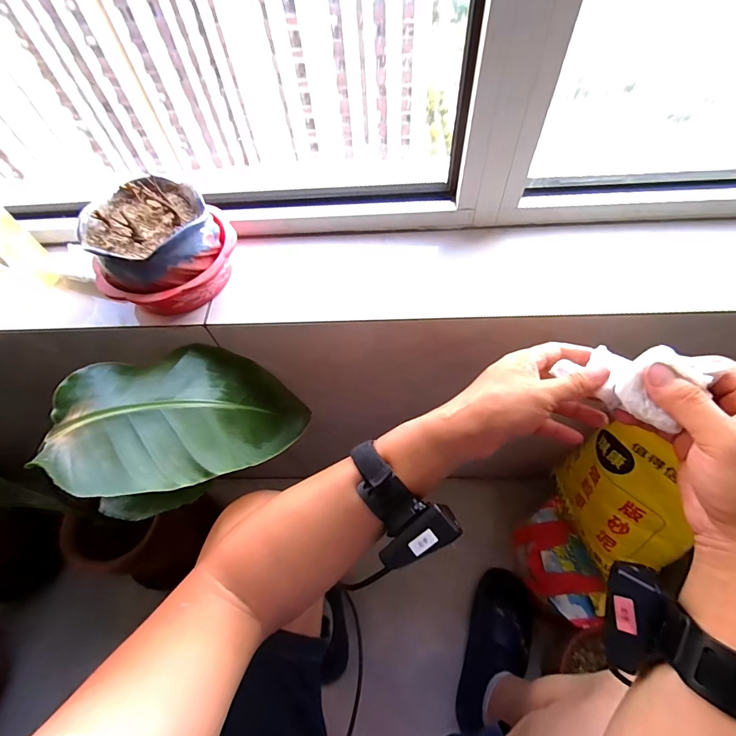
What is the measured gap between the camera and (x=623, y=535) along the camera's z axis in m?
0.614

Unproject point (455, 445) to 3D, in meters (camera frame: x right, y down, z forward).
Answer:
(0.075, 0.066, 0.329)

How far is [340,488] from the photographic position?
333 mm

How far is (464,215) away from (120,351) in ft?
2.072

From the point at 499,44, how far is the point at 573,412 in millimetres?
338

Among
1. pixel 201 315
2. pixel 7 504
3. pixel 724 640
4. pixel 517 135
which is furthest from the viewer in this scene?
pixel 7 504

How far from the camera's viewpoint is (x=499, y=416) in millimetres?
320

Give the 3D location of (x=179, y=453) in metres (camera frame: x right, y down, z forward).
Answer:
(-0.190, 0.086, 0.390)

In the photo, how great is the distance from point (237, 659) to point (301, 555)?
8.5 cm

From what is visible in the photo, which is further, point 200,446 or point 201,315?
point 201,315

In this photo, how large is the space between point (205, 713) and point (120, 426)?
257 mm

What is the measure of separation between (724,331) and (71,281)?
32.43 inches

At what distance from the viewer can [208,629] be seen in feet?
0.922

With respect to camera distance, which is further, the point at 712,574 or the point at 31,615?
the point at 31,615

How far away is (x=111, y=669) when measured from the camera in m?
0.259

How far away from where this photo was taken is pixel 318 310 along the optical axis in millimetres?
497

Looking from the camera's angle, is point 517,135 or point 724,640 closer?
point 724,640

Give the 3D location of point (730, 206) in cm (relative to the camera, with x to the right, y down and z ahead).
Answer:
(46.0, -20.5, 49.0)

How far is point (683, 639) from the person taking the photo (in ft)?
0.852

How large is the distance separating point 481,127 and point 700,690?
47.8cm

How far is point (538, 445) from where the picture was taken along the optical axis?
2.958 ft

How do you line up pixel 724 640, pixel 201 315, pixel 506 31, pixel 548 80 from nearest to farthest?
pixel 724 640
pixel 506 31
pixel 548 80
pixel 201 315

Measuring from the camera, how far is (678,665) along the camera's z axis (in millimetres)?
257
